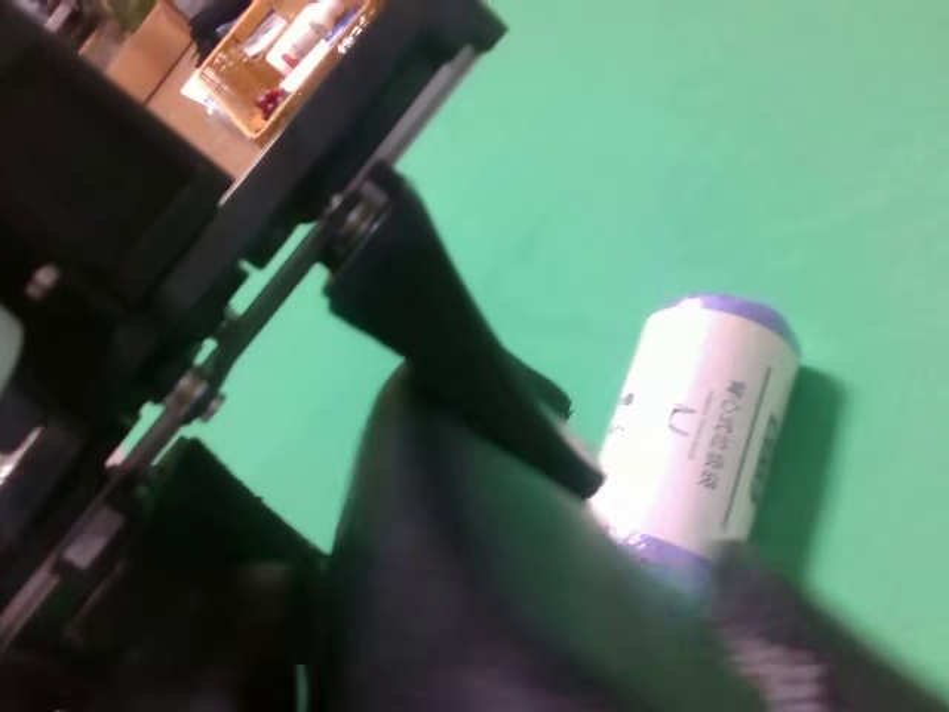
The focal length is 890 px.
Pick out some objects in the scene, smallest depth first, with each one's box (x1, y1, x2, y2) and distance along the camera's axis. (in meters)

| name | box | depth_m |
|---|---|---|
| white bottle | [590, 295, 799, 571] | 0.336 |
| yellow plastic basket | [199, 0, 380, 145] | 1.736 |
| white bottle | [267, 0, 347, 76] | 1.746 |

